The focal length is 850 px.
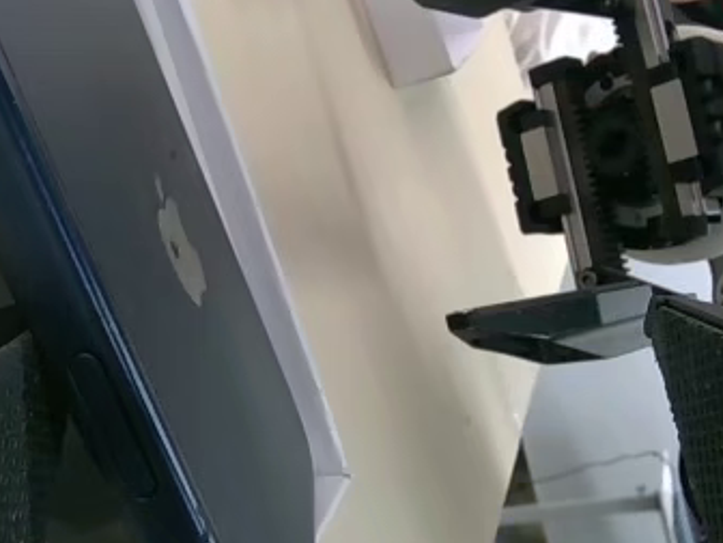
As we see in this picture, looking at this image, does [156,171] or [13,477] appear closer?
[13,477]

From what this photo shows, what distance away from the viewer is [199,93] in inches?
7.63

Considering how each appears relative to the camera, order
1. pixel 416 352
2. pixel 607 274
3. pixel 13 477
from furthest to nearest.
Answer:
pixel 416 352
pixel 607 274
pixel 13 477

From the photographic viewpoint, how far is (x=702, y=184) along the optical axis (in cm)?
20.6

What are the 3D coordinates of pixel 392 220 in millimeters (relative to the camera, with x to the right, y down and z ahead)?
(11, -19, 313)

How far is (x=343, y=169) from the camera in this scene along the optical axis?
0.279m

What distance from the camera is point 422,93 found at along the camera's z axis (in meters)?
0.392

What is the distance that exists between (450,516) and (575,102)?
146 millimetres

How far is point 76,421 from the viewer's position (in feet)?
0.283

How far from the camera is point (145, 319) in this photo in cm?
9.3

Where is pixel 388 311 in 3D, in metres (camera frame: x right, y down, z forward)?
(0.009, 0.013, 0.285)

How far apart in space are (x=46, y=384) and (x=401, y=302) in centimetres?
21.8

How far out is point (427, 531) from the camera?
0.270m

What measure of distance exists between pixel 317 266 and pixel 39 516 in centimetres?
16.5

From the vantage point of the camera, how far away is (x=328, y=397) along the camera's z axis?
8.98 inches

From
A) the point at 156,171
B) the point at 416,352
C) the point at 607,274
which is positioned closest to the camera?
the point at 156,171

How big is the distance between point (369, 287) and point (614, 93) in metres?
0.098

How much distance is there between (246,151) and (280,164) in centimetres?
2.0

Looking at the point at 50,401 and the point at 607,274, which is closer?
the point at 50,401

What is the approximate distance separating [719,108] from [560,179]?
0.040m

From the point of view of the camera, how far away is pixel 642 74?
20.9 cm

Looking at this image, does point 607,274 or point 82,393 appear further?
point 607,274

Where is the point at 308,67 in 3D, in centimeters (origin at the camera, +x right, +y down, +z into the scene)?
(-1.7, -6.6, 27.4)
